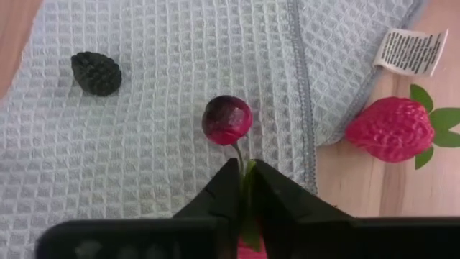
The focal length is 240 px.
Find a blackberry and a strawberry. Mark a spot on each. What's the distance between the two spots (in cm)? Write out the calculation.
Blackberry: pixel (96, 73), depth: about 11.9 cm
Strawberry: pixel (392, 129), depth: about 10.2 cm
Offset in the image plane: about 14.3 cm
Depth offset = 11.9 - 10.2 = 1.7 cm
Total distance = sqrt(offset in the image plane^2 + depth offset^2) = sqrt(14.3^2 + 1.7^2) = 14.4 cm
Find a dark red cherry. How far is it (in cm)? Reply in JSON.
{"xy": [226, 119], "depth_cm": 10.4}
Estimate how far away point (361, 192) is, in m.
0.12
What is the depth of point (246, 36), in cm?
13.3
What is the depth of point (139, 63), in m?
0.13
